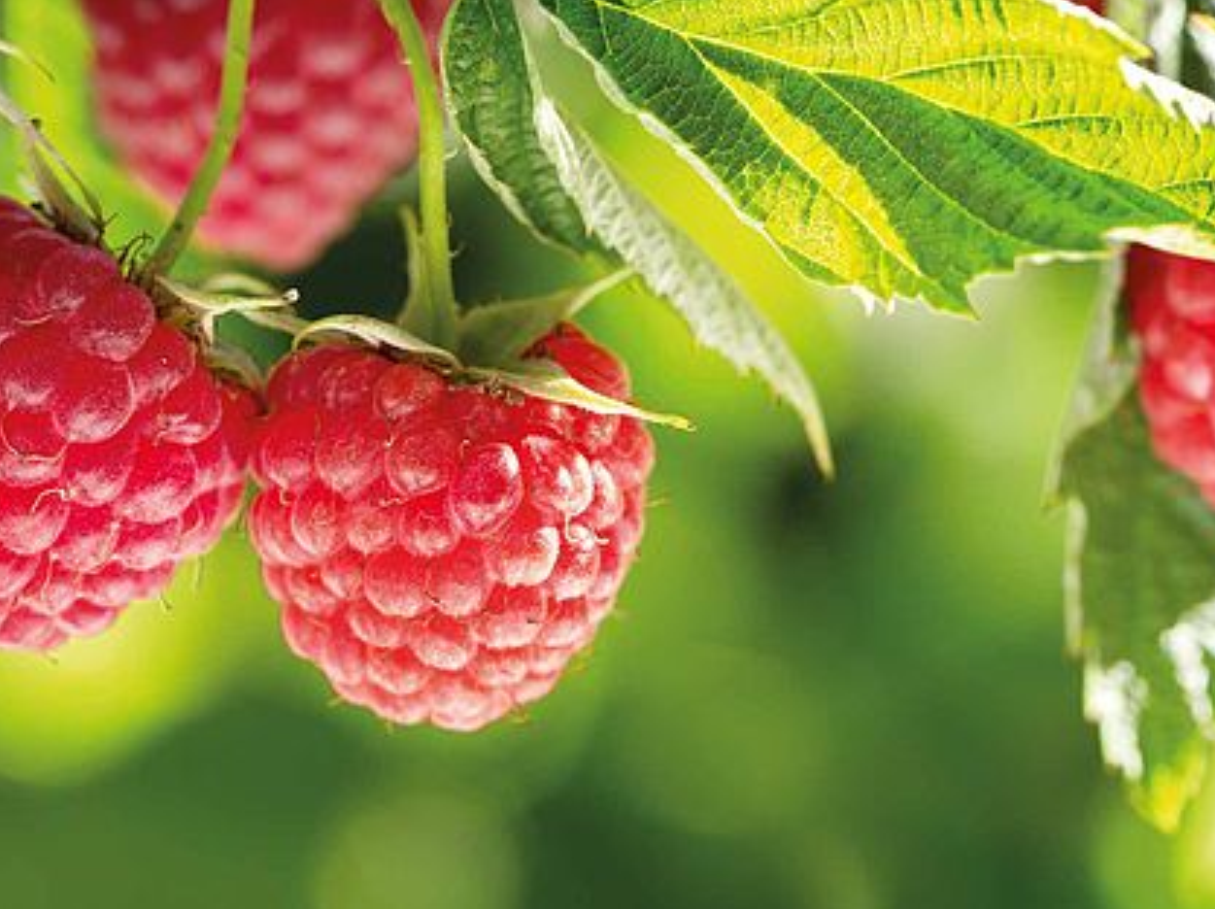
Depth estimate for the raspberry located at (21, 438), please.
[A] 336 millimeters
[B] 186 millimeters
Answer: [B] 186 millimeters
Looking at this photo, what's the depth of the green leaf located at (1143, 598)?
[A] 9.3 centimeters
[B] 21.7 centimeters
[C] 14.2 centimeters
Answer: [B] 21.7 centimeters
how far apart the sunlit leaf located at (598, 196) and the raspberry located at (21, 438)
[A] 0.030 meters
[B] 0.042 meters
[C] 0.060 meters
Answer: [A] 0.030 meters
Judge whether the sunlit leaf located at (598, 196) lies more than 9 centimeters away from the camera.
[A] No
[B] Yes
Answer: [B] Yes
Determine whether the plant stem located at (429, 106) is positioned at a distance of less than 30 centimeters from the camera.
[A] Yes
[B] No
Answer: [A] Yes
